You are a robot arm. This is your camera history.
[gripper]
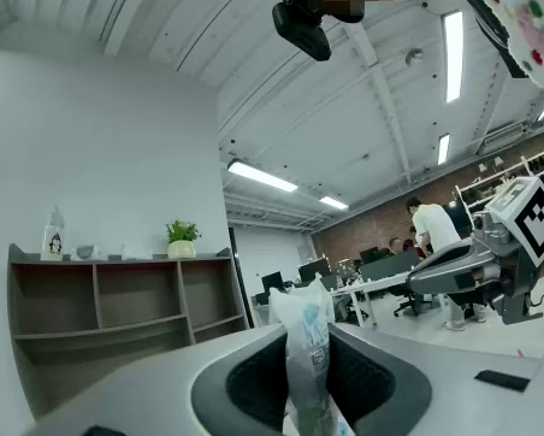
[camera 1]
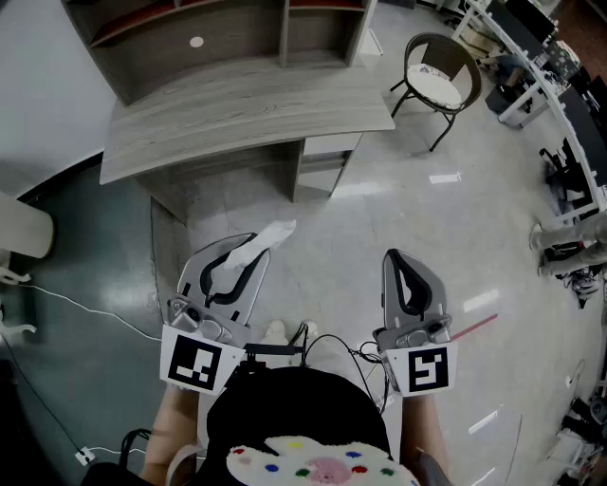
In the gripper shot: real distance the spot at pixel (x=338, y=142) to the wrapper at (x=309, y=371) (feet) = 9.5
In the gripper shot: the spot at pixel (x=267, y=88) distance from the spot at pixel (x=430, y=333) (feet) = 10.4
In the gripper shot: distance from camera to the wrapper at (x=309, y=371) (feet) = 0.3
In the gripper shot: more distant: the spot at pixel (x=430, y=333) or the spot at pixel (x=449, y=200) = spot at pixel (x=449, y=200)
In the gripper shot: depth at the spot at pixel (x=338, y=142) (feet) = 8.2
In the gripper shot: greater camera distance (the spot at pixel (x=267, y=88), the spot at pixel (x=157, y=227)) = spot at pixel (x=267, y=88)
